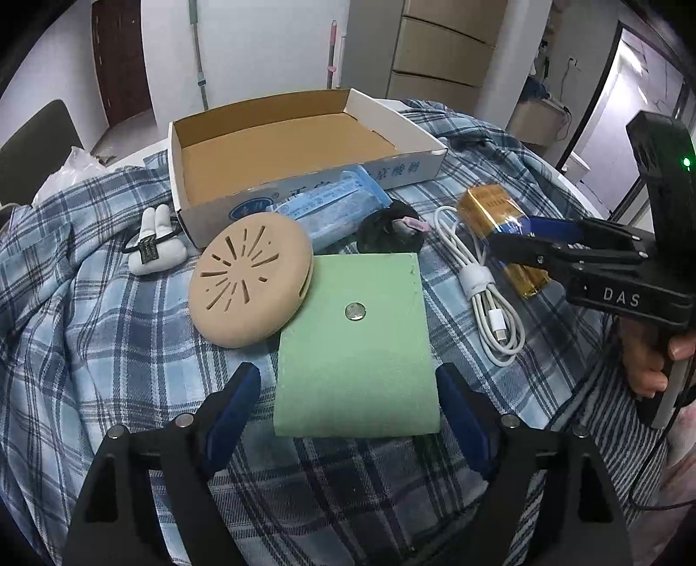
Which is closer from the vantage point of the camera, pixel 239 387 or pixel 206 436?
pixel 206 436

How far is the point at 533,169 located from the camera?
0.852ft

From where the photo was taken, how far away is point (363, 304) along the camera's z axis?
0.421 feet

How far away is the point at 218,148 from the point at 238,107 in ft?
0.191

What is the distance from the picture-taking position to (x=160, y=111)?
2.556ft

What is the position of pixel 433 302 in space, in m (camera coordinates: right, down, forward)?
(0.056, 0.006, 0.170)

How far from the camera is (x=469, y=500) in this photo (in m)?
0.102

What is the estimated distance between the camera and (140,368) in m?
0.117

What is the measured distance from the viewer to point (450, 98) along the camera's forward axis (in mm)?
899

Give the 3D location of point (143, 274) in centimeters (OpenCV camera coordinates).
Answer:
(-14.2, -1.4, 14.6)

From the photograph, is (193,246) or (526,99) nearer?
(193,246)

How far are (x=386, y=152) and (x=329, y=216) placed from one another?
0.164 m

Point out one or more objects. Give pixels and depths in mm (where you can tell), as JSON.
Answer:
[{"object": "white cable", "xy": [483, 283]}, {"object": "green felt pouch", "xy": [356, 348], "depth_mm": 116}, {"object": "blue tissue pack", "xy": [331, 204], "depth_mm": 160}, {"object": "open cardboard box", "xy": [300, 143], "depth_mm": 257}, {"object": "white plush hair tie", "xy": [154, 244]}]

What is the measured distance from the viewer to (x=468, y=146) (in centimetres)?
30.7

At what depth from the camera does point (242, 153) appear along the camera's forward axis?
0.774ft

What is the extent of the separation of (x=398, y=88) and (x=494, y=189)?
958 millimetres

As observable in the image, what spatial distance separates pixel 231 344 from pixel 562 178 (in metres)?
0.622

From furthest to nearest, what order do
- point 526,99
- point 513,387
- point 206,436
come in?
point 526,99 → point 513,387 → point 206,436
